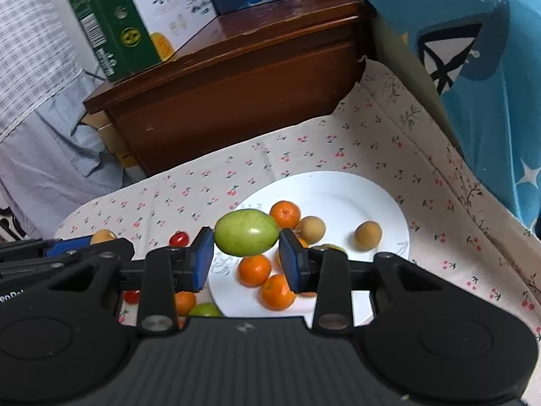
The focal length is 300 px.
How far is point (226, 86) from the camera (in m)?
0.46
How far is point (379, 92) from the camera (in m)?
0.36
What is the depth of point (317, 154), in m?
0.40
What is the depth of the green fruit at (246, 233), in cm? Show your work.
Physical span ~ 2.4 cm
Edges: (246, 209), (246, 256)
Apparent span = 256 - 209 = 47 px
Depth = focal length * physical span / apparent span = 300 * 2.4 / 47 = 15.3 cm
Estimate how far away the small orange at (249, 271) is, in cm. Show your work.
Physical span ~ 3.3 cm
Edges: (237, 274), (271, 268)
Apparent span = sqrt((271 - 237)**2 + (274 - 268)**2) = 35 px
Depth = focal length * physical span / apparent span = 300 * 3.3 / 35 = 28.3 cm
